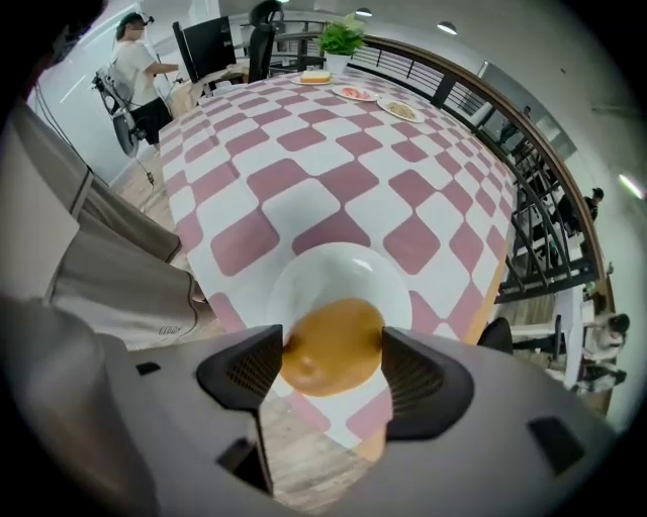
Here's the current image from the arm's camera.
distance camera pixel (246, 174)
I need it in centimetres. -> 21.2
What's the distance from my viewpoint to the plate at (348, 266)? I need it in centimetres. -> 17.5
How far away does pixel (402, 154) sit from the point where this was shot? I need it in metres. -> 0.258
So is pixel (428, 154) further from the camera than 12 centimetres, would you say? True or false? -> true
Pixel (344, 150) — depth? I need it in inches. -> 9.6
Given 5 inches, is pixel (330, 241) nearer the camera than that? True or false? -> false
